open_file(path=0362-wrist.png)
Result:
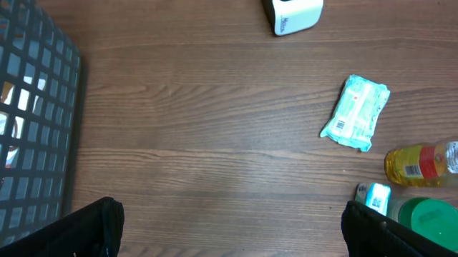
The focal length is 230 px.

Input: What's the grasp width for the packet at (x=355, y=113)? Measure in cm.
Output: Around 6.8 centimetres, I'd say.
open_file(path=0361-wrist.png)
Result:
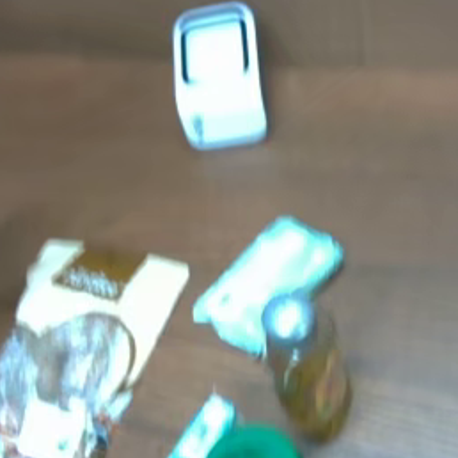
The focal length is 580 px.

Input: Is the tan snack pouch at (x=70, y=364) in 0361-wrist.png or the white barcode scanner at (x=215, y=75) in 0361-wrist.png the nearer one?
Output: Pretty sure it's the tan snack pouch.
